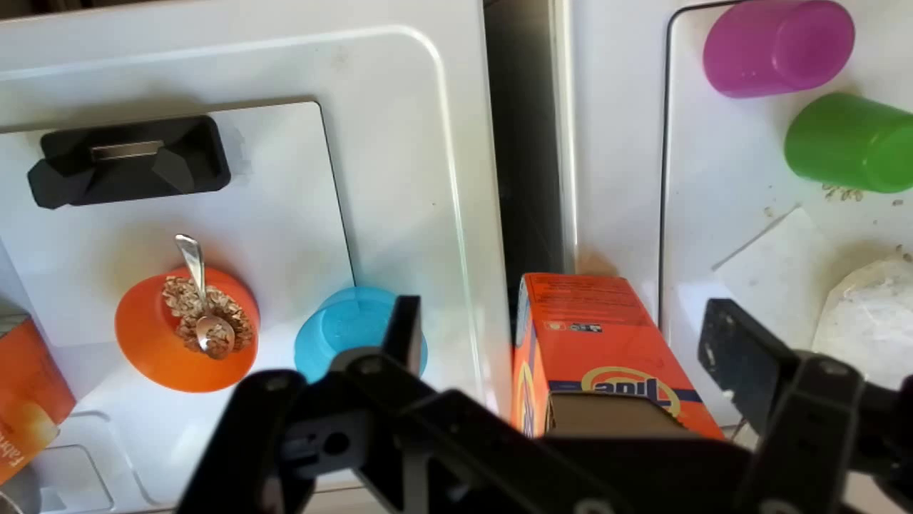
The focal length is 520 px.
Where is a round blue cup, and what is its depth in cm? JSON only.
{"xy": [335, 321], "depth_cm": 51.1}
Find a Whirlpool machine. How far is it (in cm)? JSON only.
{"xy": [399, 107], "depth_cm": 43.9}
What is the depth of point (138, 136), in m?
0.425
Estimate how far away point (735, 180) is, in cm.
47.9
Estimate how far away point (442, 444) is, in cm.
8.5
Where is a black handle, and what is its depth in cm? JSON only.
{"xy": [135, 160], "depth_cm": 43.1}
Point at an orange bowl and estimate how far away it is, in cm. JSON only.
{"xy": [138, 328], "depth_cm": 47.1}
